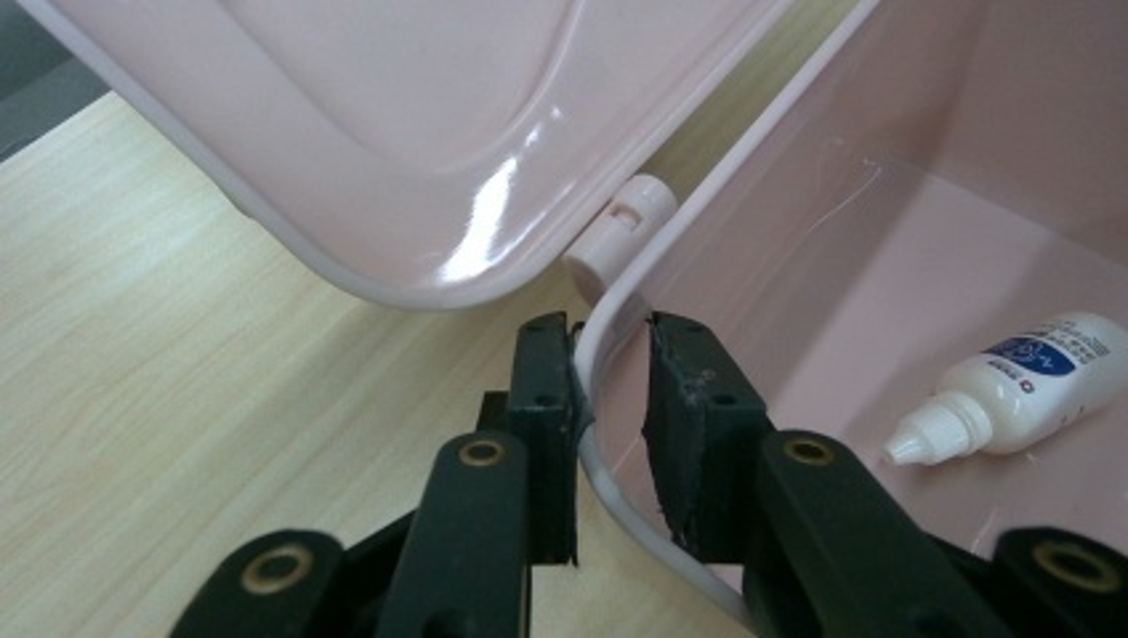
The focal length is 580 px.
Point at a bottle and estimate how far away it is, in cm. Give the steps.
Location: (1044, 378)
Edges: (985, 352), (1029, 444)
Size in the image = √((1029 - 985)² + (444 - 352)²) = 102 px
Real size ≈ 3.0 cm
Distance = focal length · real size / size in the image = 580 · 3.0 / 102 = 17.1 cm
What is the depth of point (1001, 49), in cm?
19.5
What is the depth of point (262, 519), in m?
0.20
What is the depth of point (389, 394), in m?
0.22
